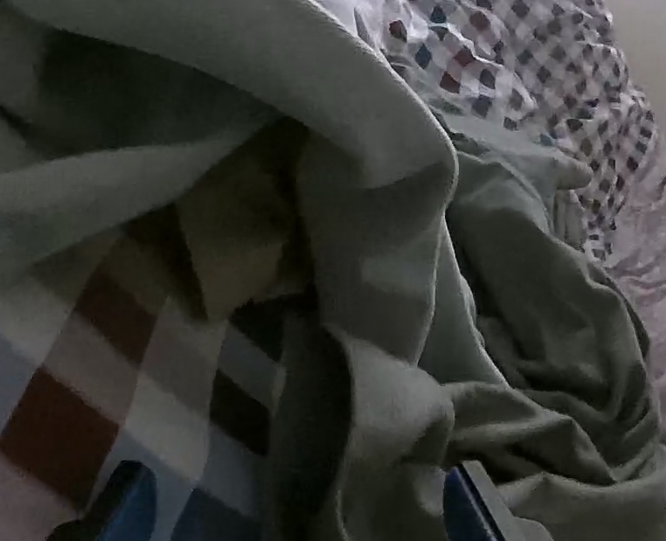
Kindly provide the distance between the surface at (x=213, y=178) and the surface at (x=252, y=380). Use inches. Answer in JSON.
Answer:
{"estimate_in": 2.7}
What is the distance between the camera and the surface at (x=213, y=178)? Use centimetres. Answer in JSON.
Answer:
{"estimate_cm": 17.7}
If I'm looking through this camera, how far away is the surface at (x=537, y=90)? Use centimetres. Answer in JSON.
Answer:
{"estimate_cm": 74.7}
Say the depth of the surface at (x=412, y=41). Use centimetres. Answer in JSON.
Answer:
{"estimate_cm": 53.7}
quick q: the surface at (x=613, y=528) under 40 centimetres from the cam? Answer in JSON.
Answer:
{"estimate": true}
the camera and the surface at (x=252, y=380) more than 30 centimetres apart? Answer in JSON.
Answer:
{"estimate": false}
